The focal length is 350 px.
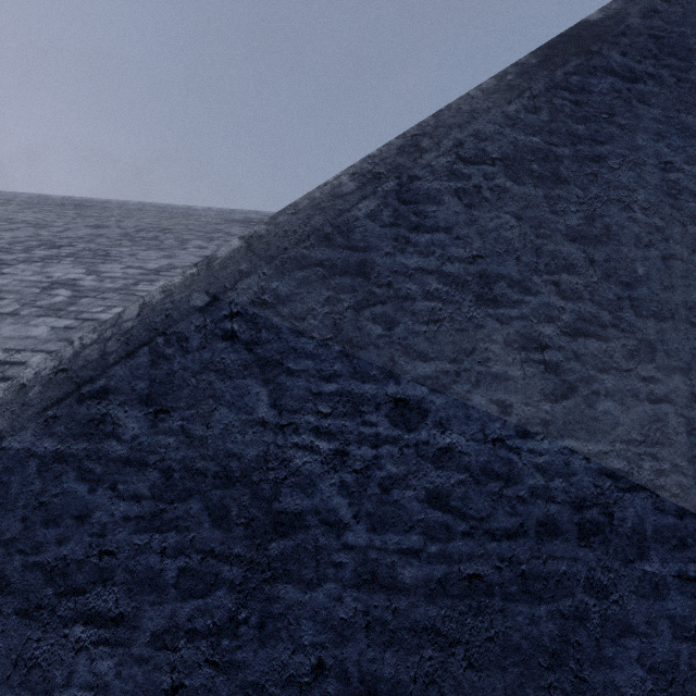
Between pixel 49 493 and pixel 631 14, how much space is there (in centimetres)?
528

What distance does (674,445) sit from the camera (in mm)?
2117

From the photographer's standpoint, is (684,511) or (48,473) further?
(684,511)

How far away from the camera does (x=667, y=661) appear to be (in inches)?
74.1

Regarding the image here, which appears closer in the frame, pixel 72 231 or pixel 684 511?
pixel 684 511

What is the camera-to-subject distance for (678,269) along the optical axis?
238 centimetres

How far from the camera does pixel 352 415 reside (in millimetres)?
1984

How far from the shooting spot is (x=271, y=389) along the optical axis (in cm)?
197

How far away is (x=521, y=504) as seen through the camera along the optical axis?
77.9 inches

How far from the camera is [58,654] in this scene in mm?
1646

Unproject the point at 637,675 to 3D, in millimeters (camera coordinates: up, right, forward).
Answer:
(-1747, 1544, 1854)

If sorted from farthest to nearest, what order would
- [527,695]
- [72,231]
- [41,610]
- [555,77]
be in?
[72,231]
[555,77]
[527,695]
[41,610]

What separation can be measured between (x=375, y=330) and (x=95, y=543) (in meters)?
1.84

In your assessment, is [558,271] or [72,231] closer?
[558,271]

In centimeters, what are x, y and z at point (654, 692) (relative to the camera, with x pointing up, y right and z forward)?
(-183, 162, 185)

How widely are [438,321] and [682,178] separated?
2.20m

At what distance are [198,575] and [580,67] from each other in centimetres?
428

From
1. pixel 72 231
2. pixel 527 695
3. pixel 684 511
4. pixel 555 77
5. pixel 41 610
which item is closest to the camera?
pixel 41 610

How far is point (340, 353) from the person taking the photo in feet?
6.73

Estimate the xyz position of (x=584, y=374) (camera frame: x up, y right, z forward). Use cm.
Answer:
(-17, 147, 216)

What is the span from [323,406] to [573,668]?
6.25ft

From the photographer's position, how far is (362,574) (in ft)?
6.01

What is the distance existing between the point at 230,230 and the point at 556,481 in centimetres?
780
